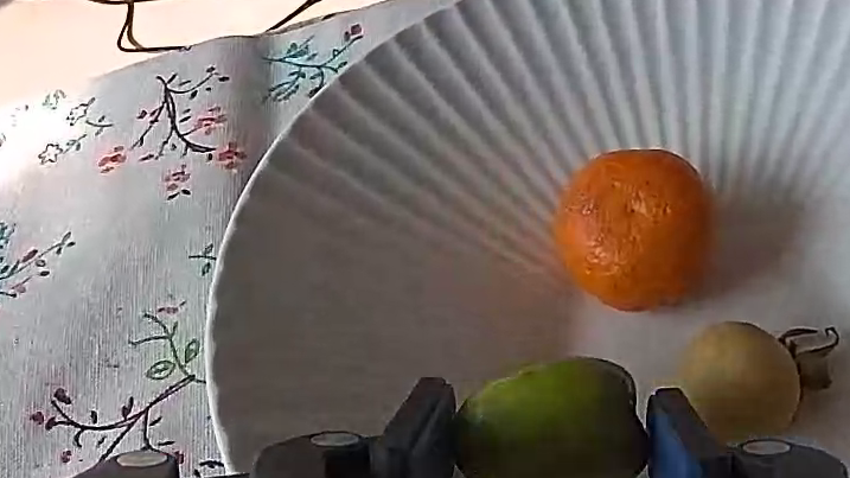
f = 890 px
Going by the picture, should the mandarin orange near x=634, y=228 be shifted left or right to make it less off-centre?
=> left
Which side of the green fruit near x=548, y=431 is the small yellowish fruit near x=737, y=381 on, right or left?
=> right
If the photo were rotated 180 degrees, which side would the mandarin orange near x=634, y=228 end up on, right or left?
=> left
